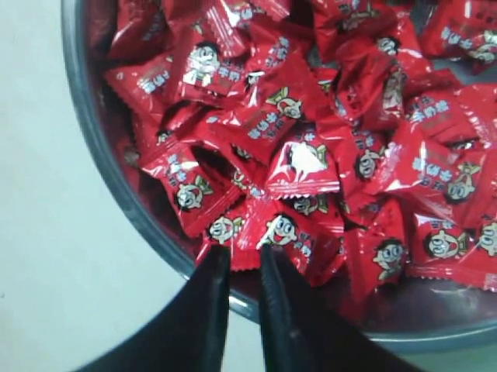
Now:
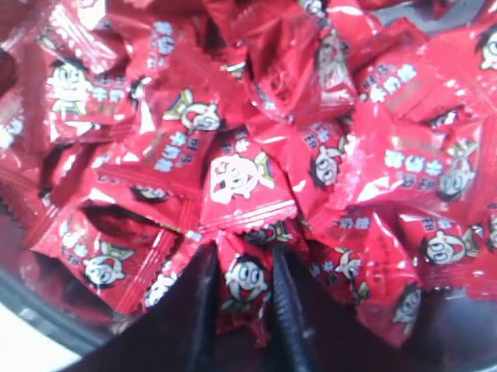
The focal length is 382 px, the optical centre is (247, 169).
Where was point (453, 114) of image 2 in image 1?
[470, 144]
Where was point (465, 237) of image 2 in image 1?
[460, 238]
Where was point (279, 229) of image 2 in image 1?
[322, 201]
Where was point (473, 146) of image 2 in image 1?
[477, 168]
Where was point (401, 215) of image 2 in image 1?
[416, 215]
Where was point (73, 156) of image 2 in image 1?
[189, 111]
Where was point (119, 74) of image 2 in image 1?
[239, 62]
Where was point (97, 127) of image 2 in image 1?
[215, 94]
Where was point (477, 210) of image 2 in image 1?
[473, 217]
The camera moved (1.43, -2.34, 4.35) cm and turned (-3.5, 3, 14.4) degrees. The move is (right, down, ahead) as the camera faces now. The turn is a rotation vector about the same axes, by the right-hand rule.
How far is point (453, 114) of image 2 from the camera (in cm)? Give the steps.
Same point in image 1: (470, 144)
Lens distortion: small
With the camera's turn undone = (470, 144) rotated by (3.5, -3, -14.4) degrees = (431, 70)
Shift in y = 70 - 114 = -44 px
Pixels from centre = 70 - 169 = -99 px
Depth = (focal length * move down - pixels from centre * move ahead) / shift = (382 * (-2.34) - (-99) * 4.35) / (-44) = (-893.88 - (-430.65)) / (-44) = -463.23 / (-44) = 10.5 cm
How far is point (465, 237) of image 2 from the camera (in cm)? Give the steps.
Same point in image 1: (460, 238)
Lens distortion: small
With the camera's turn undone = (460, 238) rotated by (3.5, -3, -14.4) degrees = (441, 162)
Shift in y = 162 - 237 = -75 px
Pixels from centre = 162 - 169 = -7 px
Depth = (focal length * move down - pixels from centre * move ahead) / shift = (382 * (-2.34) - (-7) * 4.35) / (-75) = (-893.88 - (-30.45)) / (-75) = -863.43 / (-75) = 11.5 cm
